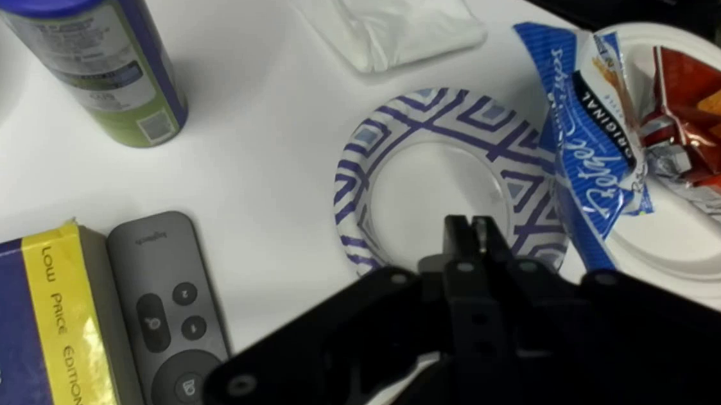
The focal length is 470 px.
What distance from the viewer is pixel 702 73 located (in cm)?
31.9

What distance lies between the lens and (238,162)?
0.30 metres

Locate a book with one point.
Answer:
(33, 341)

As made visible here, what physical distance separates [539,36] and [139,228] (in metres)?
0.24

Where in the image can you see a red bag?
(718, 122)

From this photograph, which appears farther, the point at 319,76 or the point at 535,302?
the point at 319,76

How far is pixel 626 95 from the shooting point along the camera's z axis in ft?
0.93

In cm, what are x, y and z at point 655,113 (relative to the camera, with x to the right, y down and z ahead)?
(21.8, -6.6, 33.8)

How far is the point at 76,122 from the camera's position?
28.9cm

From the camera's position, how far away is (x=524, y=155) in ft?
1.02

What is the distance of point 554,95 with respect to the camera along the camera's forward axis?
0.791ft

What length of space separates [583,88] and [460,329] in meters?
0.22

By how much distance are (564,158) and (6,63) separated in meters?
0.33

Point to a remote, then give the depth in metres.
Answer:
[160, 309], 0.264 metres

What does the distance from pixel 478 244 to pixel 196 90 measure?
230 millimetres

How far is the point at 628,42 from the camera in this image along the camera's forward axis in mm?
359

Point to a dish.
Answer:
[429,187]

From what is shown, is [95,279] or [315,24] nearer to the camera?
[95,279]

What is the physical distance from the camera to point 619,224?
334mm

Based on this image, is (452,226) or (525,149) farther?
(525,149)

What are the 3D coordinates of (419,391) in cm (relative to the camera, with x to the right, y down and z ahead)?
(1.1, 3.5, 8.7)

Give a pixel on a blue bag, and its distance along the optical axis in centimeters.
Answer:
(590,148), 25.1 centimeters
